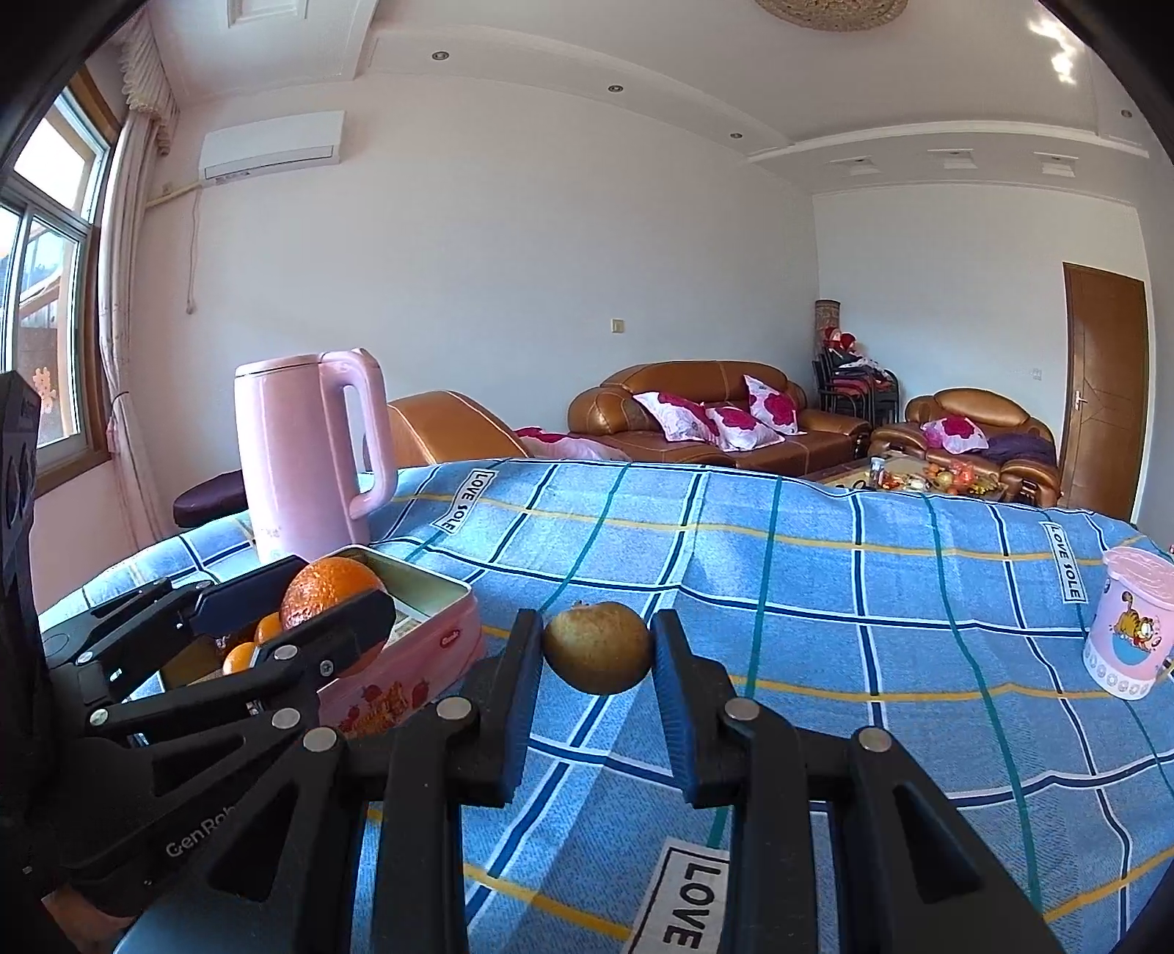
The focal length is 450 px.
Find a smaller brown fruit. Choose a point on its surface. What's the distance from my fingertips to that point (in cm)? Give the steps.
Where the fingertips would meet: pixel (596, 629), depth: about 12.9 cm
Smaller brown fruit: pixel (598, 647), depth: about 10.7 cm
Ahead = object depth - fingertip depth = 10.7 - 12.9 = -2.2 cm
Right of the fingertips: about 0.0 cm
Down from the fingertips: about -0.1 cm
Straight-line distance = sqrt(ahead^2 + right^2 + down^2) = sqrt((-2.2)^2 + 0.0^2 + (-0.1)^2) = 2.2 cm
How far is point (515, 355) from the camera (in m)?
2.45
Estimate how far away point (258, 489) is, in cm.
36.8
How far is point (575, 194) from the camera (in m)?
2.35
